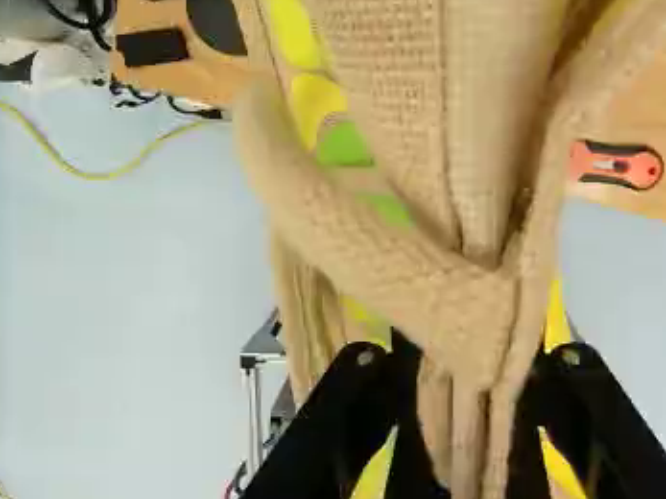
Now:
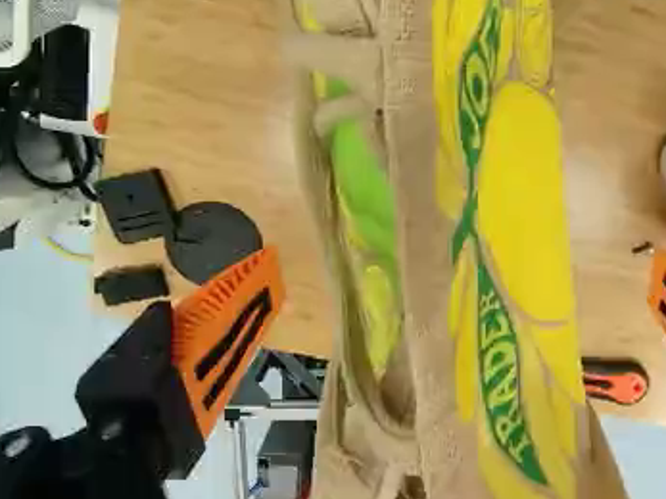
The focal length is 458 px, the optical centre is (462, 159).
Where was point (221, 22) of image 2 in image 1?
out of view
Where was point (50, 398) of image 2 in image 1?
[51, 327]
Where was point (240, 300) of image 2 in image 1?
moved
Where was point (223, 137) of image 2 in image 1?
out of view
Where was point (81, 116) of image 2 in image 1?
out of view
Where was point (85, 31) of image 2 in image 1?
out of view
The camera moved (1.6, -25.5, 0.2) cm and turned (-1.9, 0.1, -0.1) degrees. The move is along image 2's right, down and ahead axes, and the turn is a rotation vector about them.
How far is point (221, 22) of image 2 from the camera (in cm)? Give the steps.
Same point in image 1: out of view, so can't triangulate
Estimated depth ≈ 41.3 cm
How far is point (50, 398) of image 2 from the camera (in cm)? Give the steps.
Same point in image 1: (51, 327)
Lens distortion: too large to triangulate
Estimated depth ≈ 129.1 cm
